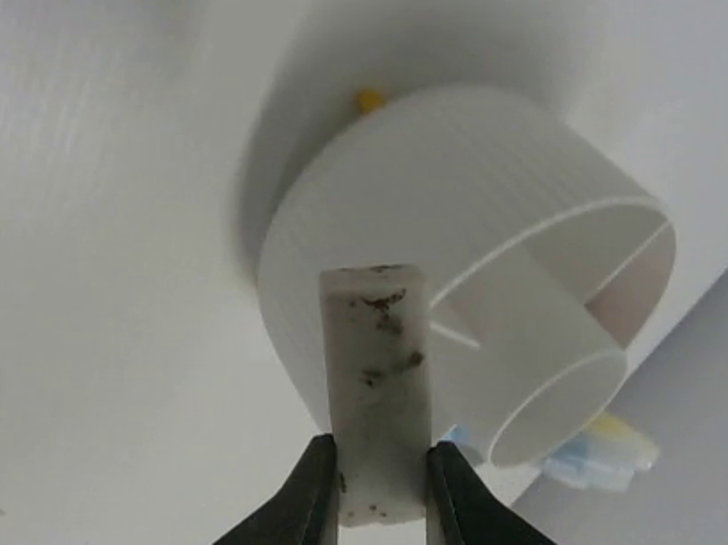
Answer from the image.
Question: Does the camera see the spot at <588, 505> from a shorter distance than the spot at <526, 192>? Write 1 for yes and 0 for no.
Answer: 0

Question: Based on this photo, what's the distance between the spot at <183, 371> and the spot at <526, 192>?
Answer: ~179 mm.

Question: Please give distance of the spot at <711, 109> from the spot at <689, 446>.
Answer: ~387 mm.

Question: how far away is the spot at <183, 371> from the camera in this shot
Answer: ~313 mm.

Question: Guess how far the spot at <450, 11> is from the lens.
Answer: ~255 mm.

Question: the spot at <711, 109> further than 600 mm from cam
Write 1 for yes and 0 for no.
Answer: 0

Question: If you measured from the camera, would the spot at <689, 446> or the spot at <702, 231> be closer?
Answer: The spot at <702, 231>.

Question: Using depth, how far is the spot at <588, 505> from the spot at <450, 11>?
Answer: ~621 mm.

